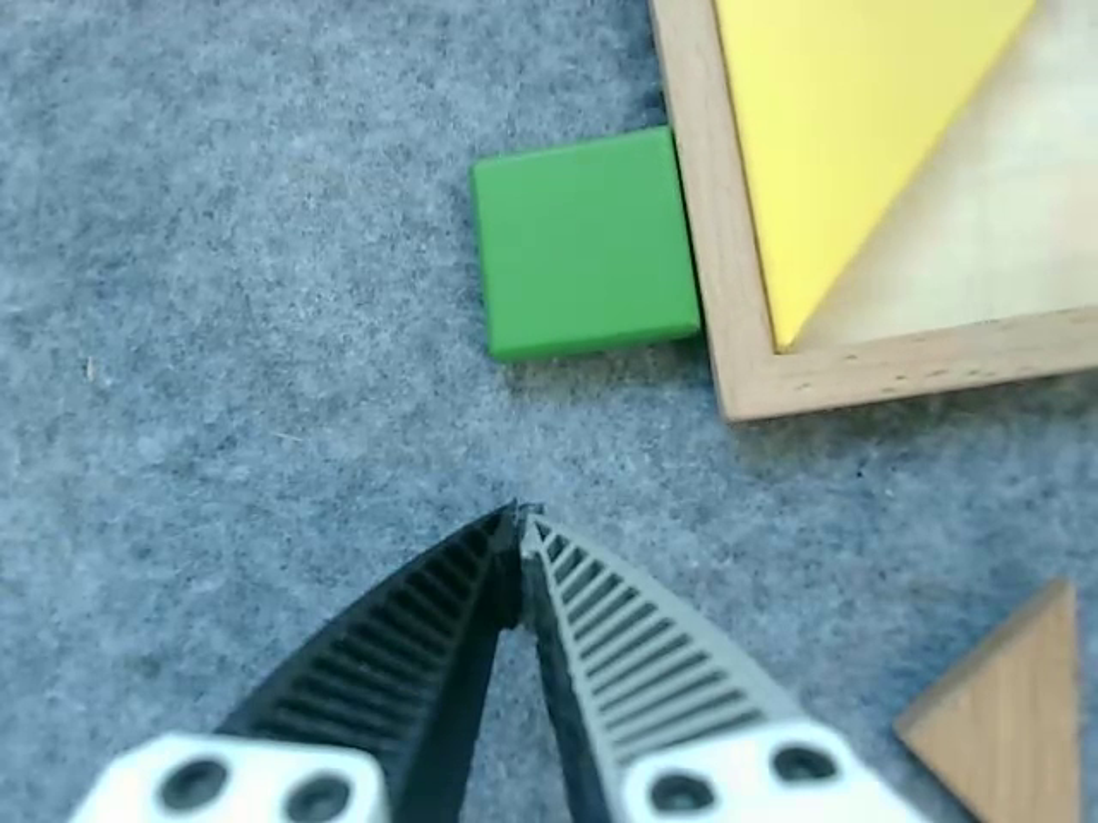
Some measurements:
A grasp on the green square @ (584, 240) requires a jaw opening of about 3.3 centimetres.
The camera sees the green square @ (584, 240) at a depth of 12.4 centimetres.
